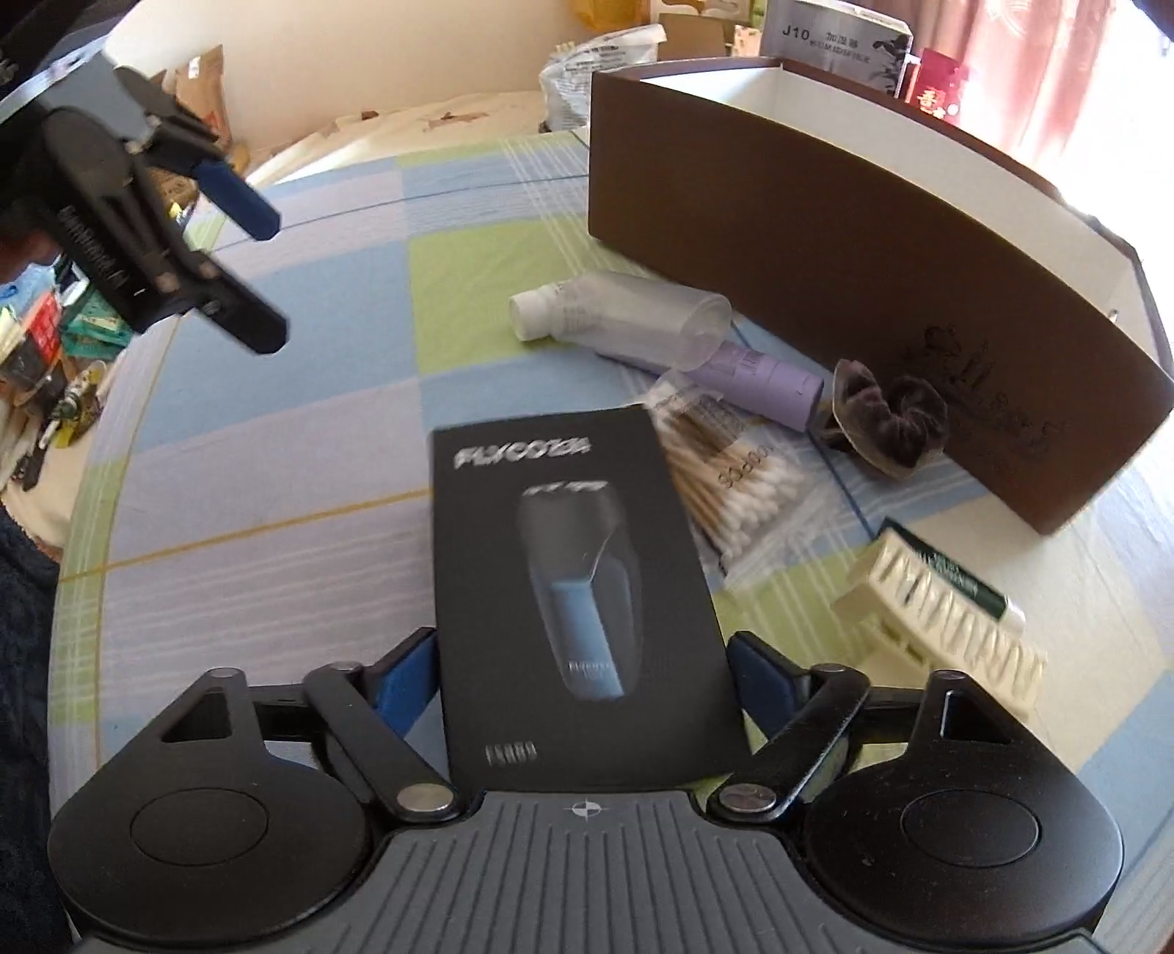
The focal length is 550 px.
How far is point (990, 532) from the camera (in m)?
0.218
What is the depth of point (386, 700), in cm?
9.8
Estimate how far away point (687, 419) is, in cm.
21.8
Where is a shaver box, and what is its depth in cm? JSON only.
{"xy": [585, 674], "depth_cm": 11.8}
